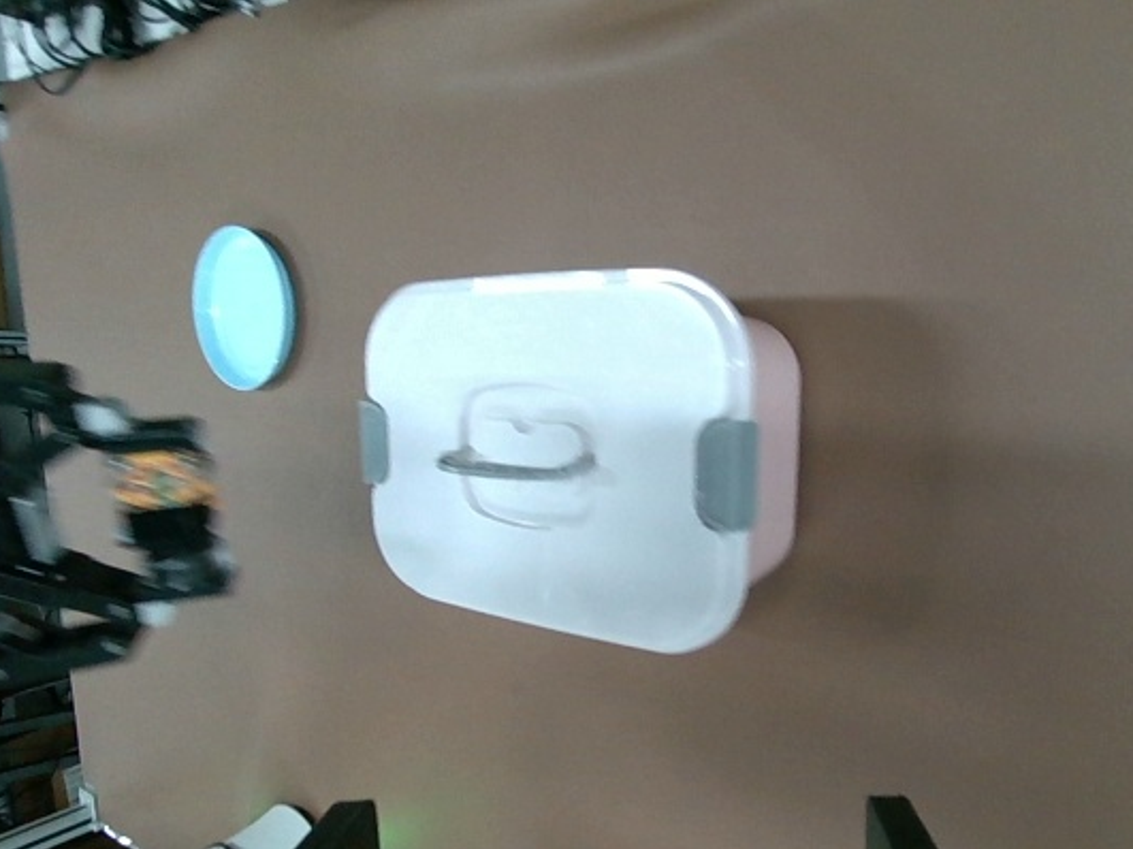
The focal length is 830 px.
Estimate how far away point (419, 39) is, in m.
0.758
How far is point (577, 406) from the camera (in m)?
0.533
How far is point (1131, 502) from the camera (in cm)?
50.8
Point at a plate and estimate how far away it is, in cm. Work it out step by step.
Pixel: (242, 286)
Edge pixels: (244, 227), (244, 389)
Apparent size = 389 - 227 = 162 px
True size ≈ 18.5 cm
Depth = focal length · true size / apparent size = 830 · 18.5 / 162 = 94.8 cm
